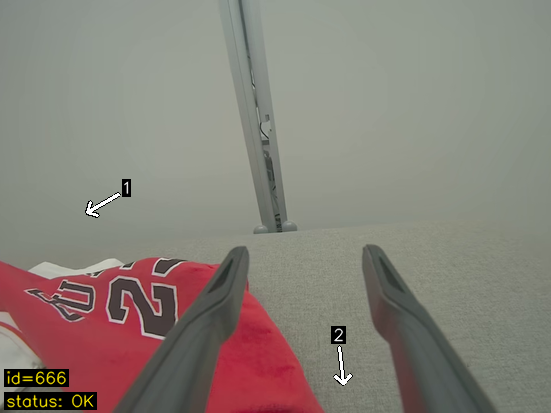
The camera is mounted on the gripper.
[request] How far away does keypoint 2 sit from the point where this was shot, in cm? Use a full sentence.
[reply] From the viewpoint of this photo, keypoint 2 is 18.2 cm away.
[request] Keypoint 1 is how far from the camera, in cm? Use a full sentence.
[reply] From the look of it, keypoint 1 is 76.3 cm from the camera.
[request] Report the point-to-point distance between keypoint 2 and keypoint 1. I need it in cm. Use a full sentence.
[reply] The direct distance between keypoint 2 and keypoint 1 works out to 78.9 cm.
